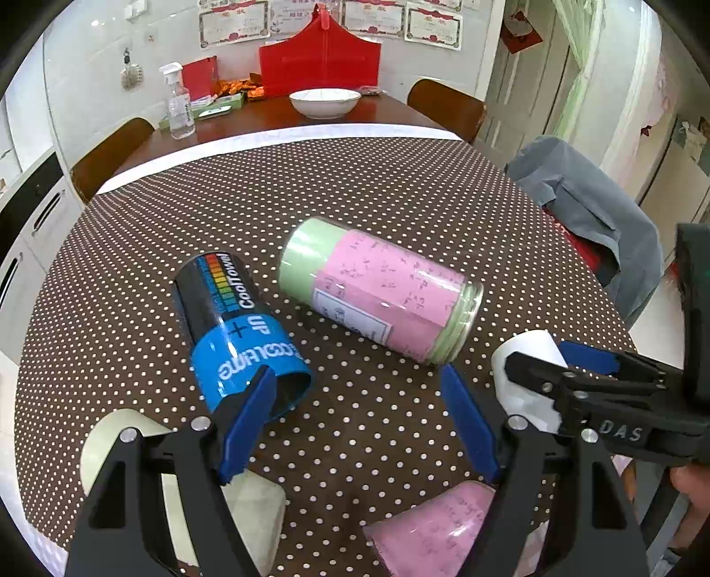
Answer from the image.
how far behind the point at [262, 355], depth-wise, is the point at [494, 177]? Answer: 27.7 cm
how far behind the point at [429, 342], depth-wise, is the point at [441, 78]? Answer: 77.2 cm
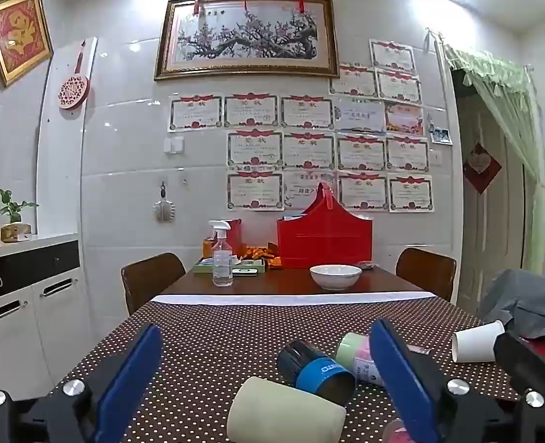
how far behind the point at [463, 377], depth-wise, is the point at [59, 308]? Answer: 84.3 cm
